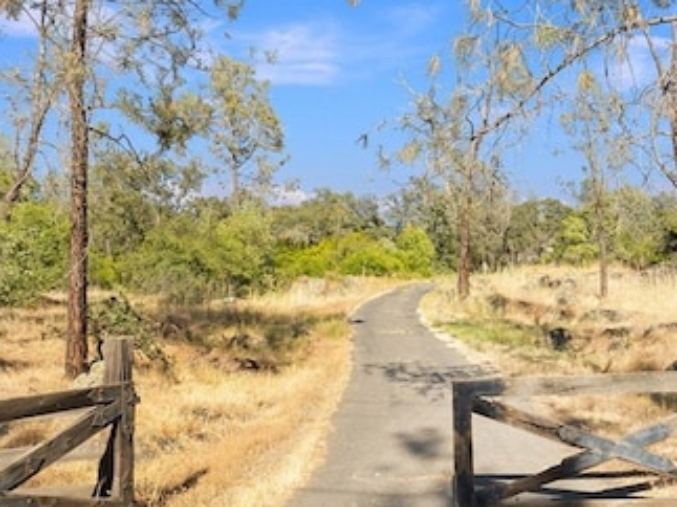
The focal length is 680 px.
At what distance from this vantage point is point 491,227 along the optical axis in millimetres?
57397

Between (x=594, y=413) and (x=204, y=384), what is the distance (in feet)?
29.5

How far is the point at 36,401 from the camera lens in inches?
211

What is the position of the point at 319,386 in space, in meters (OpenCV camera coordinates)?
(-0.34, 2.78, 14.15)

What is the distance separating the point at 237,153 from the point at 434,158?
130 feet

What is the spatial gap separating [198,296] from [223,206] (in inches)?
676

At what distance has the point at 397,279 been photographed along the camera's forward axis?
66811 mm

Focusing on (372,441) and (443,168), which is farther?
(372,441)

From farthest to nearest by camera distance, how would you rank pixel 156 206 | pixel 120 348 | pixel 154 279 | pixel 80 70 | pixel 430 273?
1. pixel 430 273
2. pixel 154 279
3. pixel 156 206
4. pixel 80 70
5. pixel 120 348

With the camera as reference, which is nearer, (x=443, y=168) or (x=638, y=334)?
(x=443, y=168)

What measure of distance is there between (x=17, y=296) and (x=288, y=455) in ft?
33.7

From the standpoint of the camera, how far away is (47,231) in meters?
19.6

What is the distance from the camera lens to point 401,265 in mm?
74221

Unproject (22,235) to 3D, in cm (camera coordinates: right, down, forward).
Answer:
(-704, -33, 1705)

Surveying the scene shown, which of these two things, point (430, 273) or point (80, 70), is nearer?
point (80, 70)

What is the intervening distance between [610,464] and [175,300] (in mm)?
20257

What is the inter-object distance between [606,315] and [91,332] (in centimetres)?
1450

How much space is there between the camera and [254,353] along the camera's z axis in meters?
19.4

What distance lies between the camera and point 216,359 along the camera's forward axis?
59.5ft

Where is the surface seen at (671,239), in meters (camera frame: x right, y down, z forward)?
(25.43, -1.13, 48.38)

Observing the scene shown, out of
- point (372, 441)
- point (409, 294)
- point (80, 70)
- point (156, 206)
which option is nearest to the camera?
point (372, 441)

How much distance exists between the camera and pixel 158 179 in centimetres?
1674

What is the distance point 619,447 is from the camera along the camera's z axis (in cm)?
508
